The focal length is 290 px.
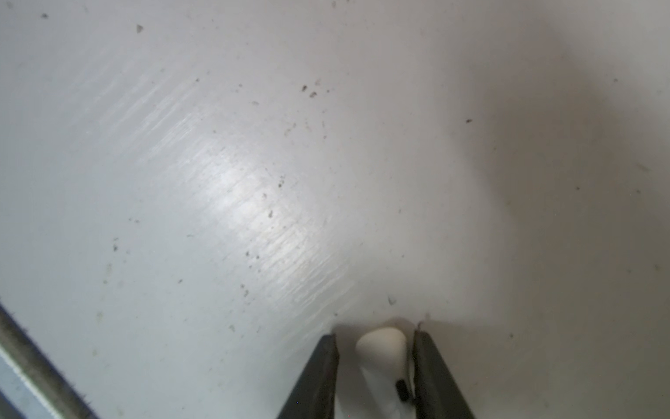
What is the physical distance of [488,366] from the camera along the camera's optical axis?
9.6 centimetres

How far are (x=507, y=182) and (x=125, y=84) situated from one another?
0.126m

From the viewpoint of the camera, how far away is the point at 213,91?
9.6 cm

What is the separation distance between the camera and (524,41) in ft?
0.273

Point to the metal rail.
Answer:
(12, 338)

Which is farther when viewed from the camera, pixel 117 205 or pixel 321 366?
pixel 117 205

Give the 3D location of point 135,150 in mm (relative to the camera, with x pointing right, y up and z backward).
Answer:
(-63, 18, -101)

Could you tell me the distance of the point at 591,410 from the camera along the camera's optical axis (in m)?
0.094

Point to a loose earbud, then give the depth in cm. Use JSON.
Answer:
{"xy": [381, 354], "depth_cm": 9.5}

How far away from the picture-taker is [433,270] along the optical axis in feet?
0.311

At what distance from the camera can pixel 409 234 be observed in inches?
3.71

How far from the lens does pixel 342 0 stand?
0.290 feet

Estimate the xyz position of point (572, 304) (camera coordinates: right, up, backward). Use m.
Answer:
(0.079, -0.030, -0.091)

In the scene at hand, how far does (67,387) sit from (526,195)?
0.163 meters

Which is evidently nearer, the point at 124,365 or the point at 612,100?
the point at 612,100

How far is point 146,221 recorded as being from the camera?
0.339ft

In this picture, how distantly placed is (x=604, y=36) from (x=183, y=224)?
0.147 meters

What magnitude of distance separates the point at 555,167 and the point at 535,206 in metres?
0.013

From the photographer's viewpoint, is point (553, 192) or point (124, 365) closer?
point (553, 192)
